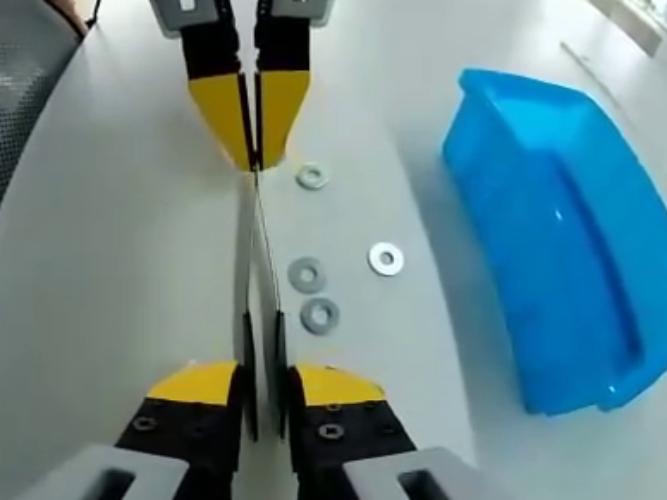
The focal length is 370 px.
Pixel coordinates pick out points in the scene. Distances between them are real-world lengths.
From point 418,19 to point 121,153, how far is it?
30.4 centimetres

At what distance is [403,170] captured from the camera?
190 millimetres

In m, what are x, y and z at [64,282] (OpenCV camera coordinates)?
(-0.113, 0.018, 0.124)

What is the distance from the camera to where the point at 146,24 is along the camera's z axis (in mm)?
235

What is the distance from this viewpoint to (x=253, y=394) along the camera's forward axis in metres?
0.122

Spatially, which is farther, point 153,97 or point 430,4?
point 430,4

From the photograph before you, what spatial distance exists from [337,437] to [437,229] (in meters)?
0.123

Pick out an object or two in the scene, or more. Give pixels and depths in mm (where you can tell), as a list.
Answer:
- blue container (576, 229)
- tweezers (277, 339): 133 mm

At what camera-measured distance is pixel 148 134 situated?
172mm

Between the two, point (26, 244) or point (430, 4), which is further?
point (430, 4)

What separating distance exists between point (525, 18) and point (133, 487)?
0.602 m

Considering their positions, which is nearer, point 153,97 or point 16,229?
point 16,229

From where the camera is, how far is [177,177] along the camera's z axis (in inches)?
6.39

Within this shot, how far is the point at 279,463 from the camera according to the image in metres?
0.112

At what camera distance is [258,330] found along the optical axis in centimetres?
13.5

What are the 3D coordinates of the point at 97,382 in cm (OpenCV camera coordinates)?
(-8.5, 5.4, 11.0)

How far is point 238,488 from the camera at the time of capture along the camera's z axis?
4.09 inches
